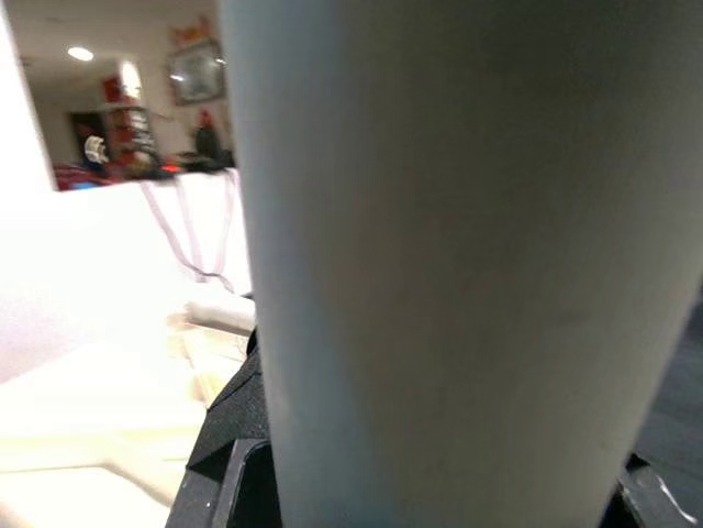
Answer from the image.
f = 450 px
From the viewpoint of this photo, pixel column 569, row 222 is 4 cm away.
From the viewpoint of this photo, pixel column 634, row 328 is 5 cm away.
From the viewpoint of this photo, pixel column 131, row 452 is 34 cm away.
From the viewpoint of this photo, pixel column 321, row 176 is 5 cm away.
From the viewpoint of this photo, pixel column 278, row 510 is 6 cm away.
